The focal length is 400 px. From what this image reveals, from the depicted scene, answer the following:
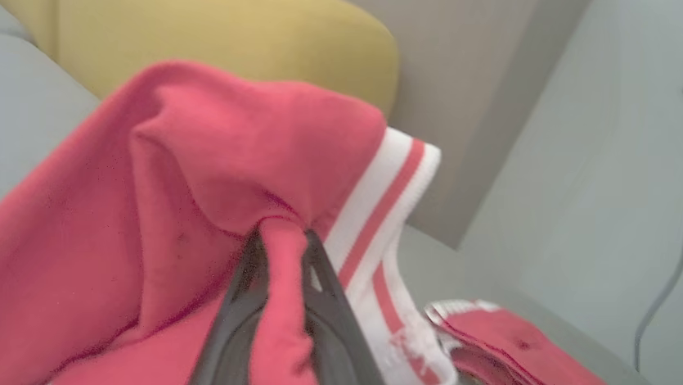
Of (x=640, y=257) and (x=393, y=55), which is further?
(x=640, y=257)

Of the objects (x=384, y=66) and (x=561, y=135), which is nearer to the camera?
(x=384, y=66)

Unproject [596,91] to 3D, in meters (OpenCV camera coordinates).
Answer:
(0.488, -0.197, 0.838)

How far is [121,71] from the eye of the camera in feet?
3.045

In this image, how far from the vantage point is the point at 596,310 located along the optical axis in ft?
2.866

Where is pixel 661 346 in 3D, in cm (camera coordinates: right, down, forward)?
(56.7, 27.5, 79.4)

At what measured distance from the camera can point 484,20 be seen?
0.682 m

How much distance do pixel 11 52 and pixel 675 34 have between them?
4.586ft

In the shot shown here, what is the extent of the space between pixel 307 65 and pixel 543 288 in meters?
0.715

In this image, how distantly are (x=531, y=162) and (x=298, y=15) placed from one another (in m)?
0.560

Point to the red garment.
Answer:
(101, 246)

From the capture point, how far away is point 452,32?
716 millimetres

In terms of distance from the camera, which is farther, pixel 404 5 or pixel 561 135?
pixel 561 135

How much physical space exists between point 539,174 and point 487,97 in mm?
278

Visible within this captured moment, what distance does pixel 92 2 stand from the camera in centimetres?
105.8

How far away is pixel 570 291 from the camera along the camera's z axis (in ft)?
2.953

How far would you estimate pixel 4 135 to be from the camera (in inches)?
20.67

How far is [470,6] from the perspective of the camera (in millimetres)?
694
